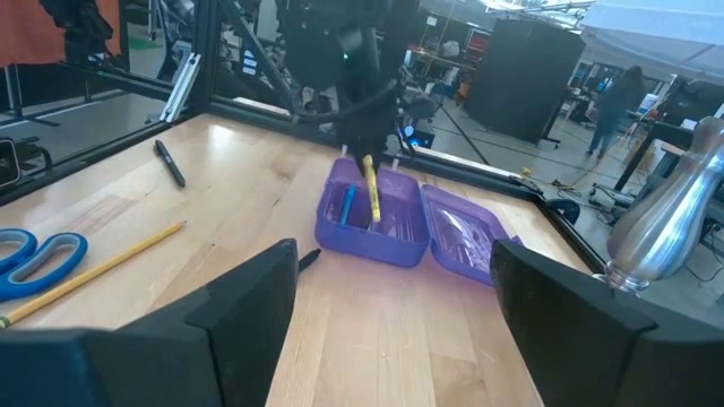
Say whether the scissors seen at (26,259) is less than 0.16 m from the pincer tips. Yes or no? No.
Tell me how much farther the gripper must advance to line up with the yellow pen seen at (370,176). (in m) 0.376 m.
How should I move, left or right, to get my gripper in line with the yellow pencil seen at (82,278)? Left.
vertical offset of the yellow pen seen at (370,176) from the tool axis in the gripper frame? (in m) Down by 0.086 m.
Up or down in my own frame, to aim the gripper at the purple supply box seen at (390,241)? Down.
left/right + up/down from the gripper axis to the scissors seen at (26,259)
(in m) Left by 0.274 m, then down by 0.087 m.
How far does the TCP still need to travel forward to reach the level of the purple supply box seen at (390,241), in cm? 27.1 cm.
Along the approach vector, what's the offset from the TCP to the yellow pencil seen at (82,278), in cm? 15.2 cm.
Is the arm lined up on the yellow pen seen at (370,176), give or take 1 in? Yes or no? No.
